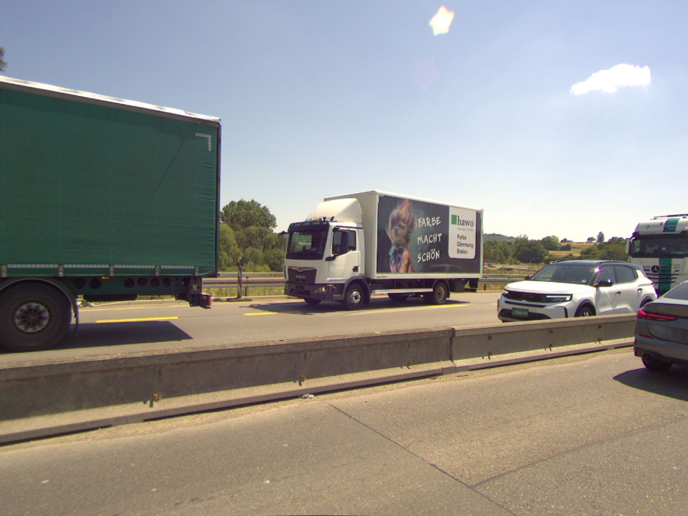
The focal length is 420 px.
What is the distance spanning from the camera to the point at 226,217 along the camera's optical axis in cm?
783

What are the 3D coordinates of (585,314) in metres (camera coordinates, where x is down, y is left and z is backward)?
(1.13, -5.04, -9.16)

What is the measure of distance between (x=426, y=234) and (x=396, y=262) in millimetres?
1743

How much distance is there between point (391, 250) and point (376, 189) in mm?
1941

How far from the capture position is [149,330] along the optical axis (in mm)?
7994

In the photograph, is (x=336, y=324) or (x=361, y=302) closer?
(x=336, y=324)

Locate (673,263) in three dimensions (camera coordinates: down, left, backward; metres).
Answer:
(0.23, -14.49, -19.43)

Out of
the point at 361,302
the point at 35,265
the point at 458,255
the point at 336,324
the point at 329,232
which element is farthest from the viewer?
the point at 458,255

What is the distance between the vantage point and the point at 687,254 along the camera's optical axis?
1924 centimetres

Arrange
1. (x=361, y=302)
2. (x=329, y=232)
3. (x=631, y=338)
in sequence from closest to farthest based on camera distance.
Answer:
(x=631, y=338) → (x=329, y=232) → (x=361, y=302)

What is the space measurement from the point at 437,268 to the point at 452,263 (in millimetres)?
990

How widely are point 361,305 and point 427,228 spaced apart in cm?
365

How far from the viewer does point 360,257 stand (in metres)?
12.9

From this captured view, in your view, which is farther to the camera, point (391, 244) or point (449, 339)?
point (391, 244)

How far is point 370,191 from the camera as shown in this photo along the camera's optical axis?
13.3 metres

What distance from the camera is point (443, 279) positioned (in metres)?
16.1

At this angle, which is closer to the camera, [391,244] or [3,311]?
[3,311]

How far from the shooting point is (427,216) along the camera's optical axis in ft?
48.7

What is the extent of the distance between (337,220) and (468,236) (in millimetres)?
5482

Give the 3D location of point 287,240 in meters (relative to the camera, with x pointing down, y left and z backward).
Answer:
(-0.55, 1.81, -13.46)

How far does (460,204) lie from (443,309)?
495 centimetres

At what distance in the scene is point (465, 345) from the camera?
19.9 ft

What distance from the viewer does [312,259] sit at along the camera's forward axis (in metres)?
12.4
